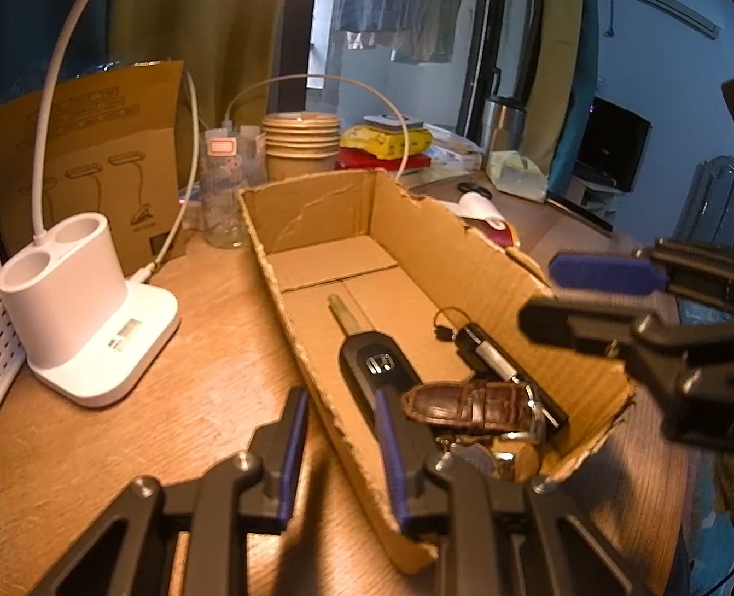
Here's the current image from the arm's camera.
From the look of it, the spot at pixel (420, 523) is 6.5 cm from the camera.
The image puts the spot at pixel (252, 519) at a depth of 6.1 cm.
The range from the camera to the spot at pixel (150, 492) is 5.5 cm.
